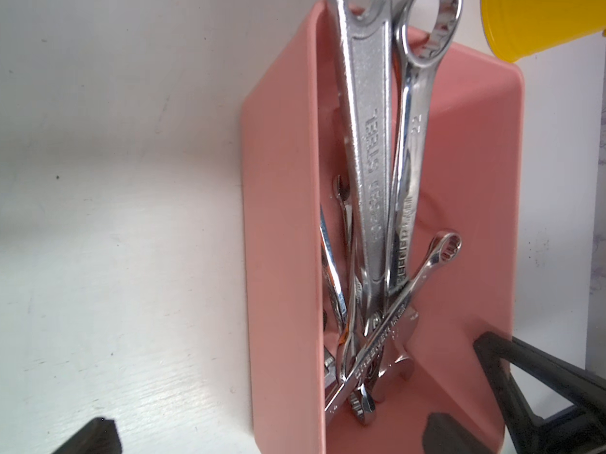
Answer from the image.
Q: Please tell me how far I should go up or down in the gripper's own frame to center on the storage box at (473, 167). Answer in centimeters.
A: The gripper's vertical error to the storage box at (473, 167), expressed in its own frame, is 3.4 centimeters up.
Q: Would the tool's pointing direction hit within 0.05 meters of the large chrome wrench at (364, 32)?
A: No.
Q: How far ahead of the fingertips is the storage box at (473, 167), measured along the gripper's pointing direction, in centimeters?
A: In the pointing direction, the distance still to close between the jaws and the storage box at (473, 167) is 15.8 centimeters.
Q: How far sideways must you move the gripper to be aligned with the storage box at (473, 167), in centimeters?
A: The left-right offset of the storage box at (473, 167) with respect to the end effector is 13.6 centimeters right.
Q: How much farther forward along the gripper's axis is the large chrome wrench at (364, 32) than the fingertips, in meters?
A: Projected onto the approach axis, the distance from the fingertips to the large chrome wrench at (364, 32) comes to 0.096 meters.
